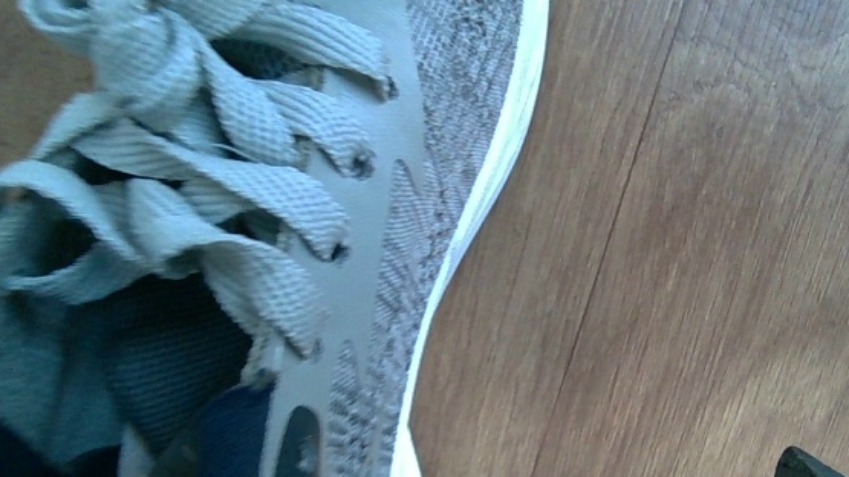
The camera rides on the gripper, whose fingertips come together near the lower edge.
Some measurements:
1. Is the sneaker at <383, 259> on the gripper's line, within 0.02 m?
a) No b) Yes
a)
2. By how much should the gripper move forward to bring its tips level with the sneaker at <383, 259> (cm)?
0.8 cm.
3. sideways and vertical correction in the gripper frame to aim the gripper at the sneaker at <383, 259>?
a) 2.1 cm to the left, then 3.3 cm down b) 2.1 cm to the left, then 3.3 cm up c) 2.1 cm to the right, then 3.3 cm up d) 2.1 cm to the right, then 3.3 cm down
b)
